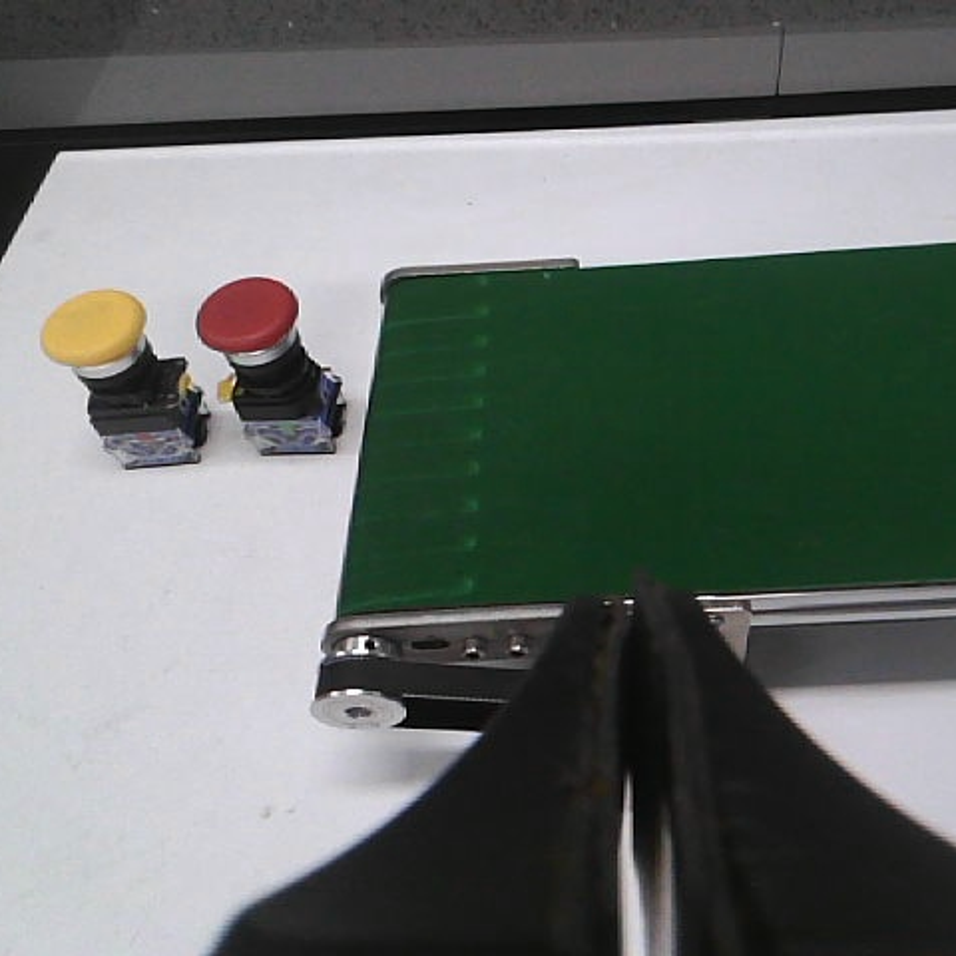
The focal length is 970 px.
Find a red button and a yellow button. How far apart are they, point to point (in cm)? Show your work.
Red button: pixel (249, 313), depth ≈ 37.6 cm
Yellow button: pixel (94, 329), depth ≈ 37.4 cm
Gap across the image ≈ 5.8 cm
Depth gap = 37.6 − 37.4 = 0.2 cm
Distance = √(gap across the image² + depth gap²) = √(5.8² + 0.2²) = 5.8 cm
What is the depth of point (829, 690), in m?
0.354
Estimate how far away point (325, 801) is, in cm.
33.8
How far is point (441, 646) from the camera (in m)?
0.305
